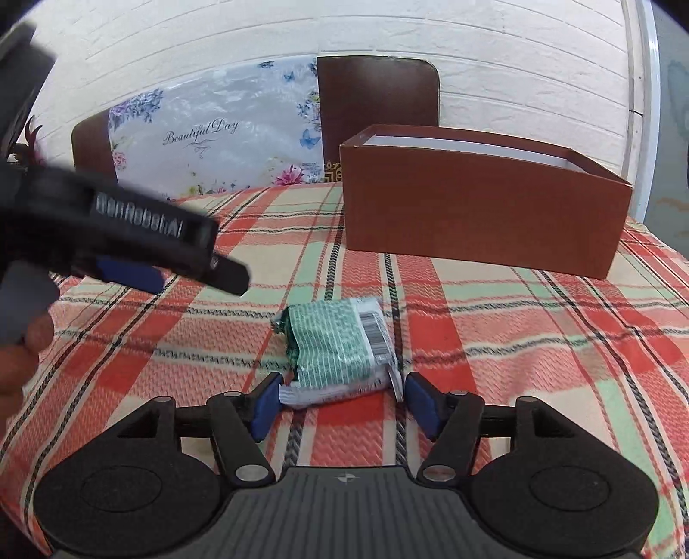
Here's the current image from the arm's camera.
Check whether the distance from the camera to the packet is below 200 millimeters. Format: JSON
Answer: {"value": true}
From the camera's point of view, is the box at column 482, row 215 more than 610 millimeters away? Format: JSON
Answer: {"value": false}
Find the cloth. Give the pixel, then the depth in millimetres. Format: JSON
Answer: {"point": [517, 327], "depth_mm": 196}
